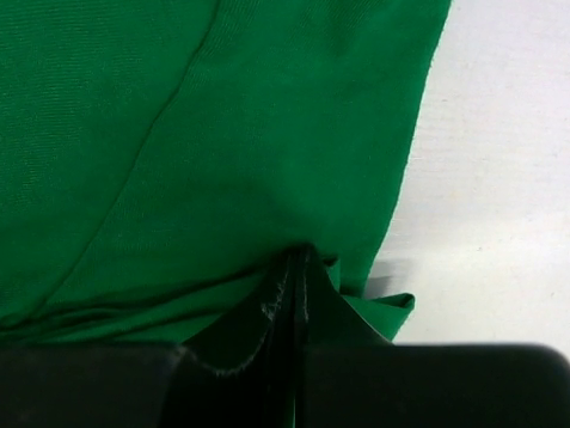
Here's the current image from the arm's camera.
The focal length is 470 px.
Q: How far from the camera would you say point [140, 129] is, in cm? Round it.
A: 11
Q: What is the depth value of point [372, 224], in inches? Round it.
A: 6
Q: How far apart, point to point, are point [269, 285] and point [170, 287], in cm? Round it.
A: 4
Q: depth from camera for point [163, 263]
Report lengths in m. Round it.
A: 0.13
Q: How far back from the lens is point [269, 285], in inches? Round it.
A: 4
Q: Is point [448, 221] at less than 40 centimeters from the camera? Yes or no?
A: Yes
